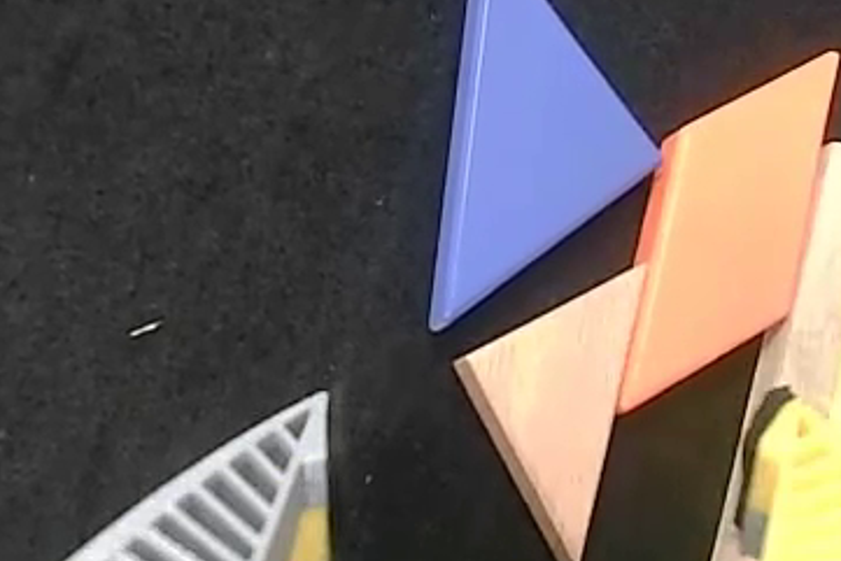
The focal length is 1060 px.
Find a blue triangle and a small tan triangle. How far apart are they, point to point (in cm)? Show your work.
Blue triangle: pixel (546, 140), depth ≈ 16.5 cm
Small tan triangle: pixel (546, 382), depth ≈ 15.6 cm
Difference across the image ≈ 3.7 cm
Depth difference = 16.5 − 15.6 = 0.9 cm
Total distance = √(difference across the image² + depth difference²) = √(3.7² + 0.9²) = 3.8 cm
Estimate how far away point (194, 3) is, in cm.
16.7
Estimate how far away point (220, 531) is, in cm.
11.2
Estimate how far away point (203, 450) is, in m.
0.152
